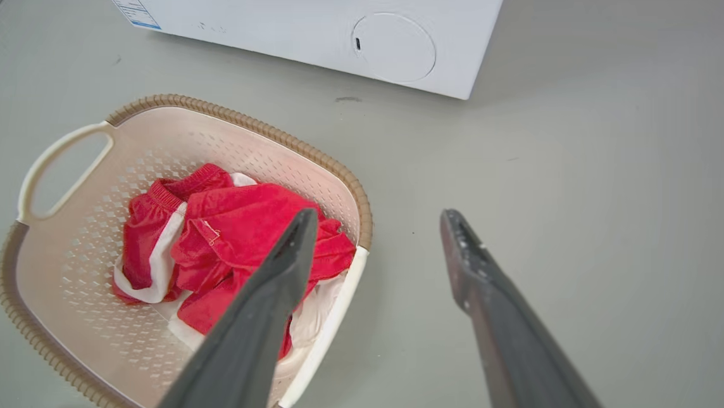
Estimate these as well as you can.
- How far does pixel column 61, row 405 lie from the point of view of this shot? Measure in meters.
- Depth: 0.370 meters.
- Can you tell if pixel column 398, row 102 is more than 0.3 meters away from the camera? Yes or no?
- yes
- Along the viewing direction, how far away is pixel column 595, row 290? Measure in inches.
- It's about 14.3 inches away.
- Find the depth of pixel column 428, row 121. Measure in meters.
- It's about 0.474 meters away.
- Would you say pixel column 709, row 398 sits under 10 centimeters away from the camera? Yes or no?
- no
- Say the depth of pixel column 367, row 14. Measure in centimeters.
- 37.0 centimeters or so.
